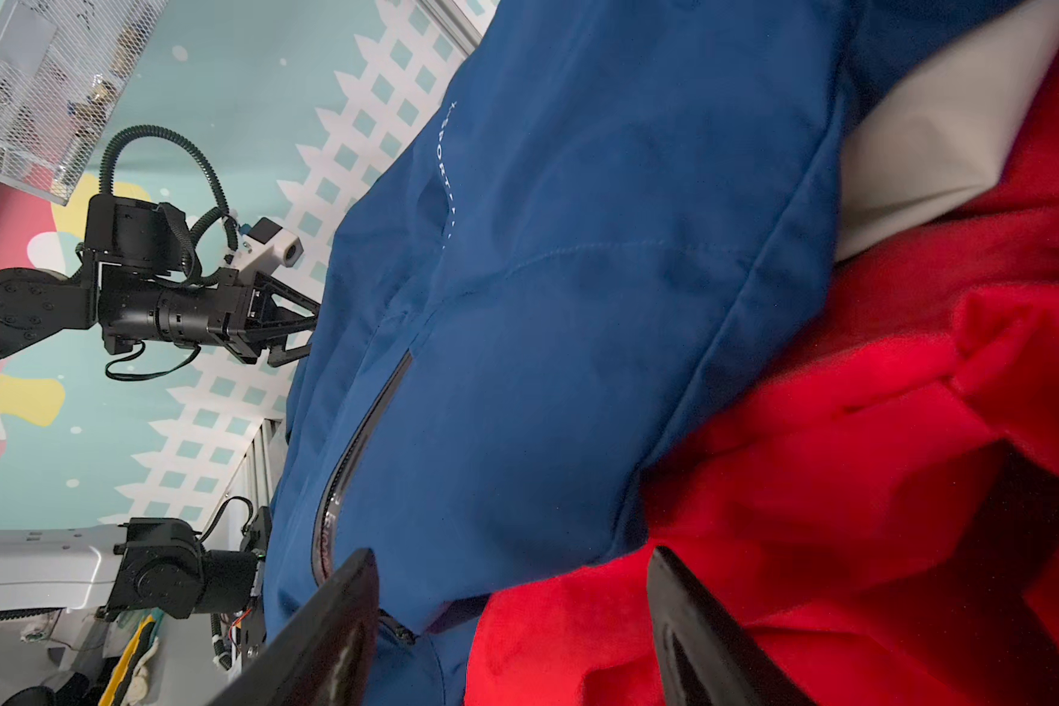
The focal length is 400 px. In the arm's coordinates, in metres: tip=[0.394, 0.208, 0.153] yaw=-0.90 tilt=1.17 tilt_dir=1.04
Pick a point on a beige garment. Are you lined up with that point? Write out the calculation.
Beige garment: pixel (946, 125)
Going straight down, the gripper lands at: (606, 591)
Error right in the image ≈ 0.116 m
Error up in the image ≈ 0.096 m
Image right, in the arm's axes = (cos(yaw), sin(yaw)) = (cos(-0.90), sin(-0.90)) = (0.622, -0.783)
Image up, in the arm's axes = (-sin(yaw), cos(yaw)) = (0.783, 0.622)
Move = error right · image right + error up · image up = 0.116 · (0.622, -0.783) + 0.096 · (0.783, 0.622) = (0.147, -0.031) m
New position = tip + move = (0.394, 0.208) + (0.147, -0.031) = (0.541, 0.177) m
Distance to move = √(0.147² + (-0.031)²) = 0.150 m
Lined up (within 0.02 m)? 0.150 ≥ 0.02, so no
